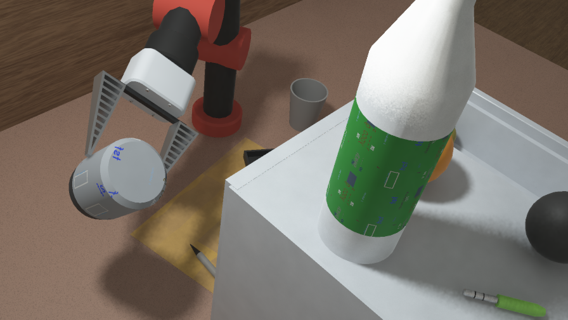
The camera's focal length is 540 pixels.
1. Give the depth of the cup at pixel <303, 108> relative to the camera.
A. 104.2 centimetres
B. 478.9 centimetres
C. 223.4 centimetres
A.
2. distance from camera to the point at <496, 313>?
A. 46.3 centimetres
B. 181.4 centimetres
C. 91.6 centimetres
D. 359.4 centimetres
A.
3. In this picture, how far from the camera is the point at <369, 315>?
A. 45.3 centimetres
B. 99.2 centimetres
A.
